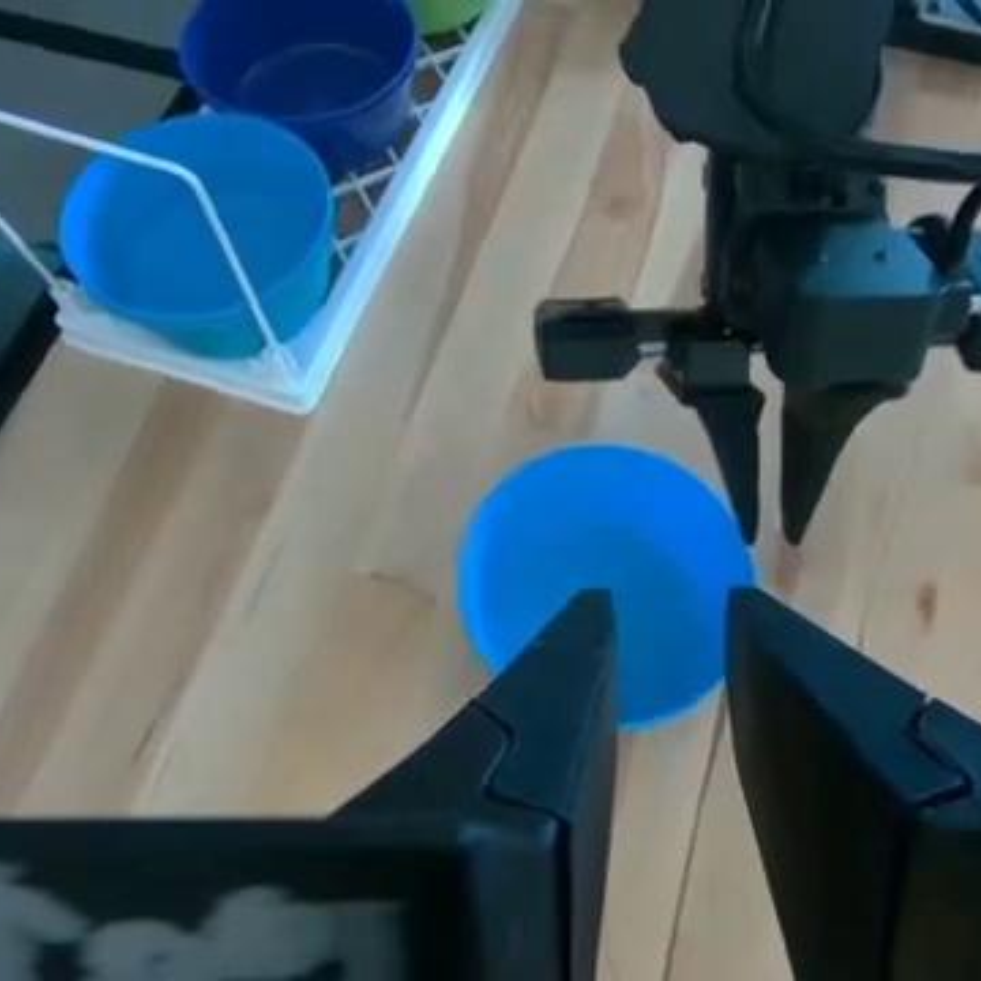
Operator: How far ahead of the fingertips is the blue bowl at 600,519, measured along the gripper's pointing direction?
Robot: 25.9cm
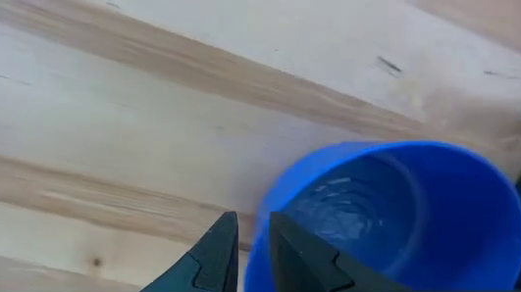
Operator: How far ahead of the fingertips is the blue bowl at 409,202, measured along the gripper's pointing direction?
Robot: 5.2cm
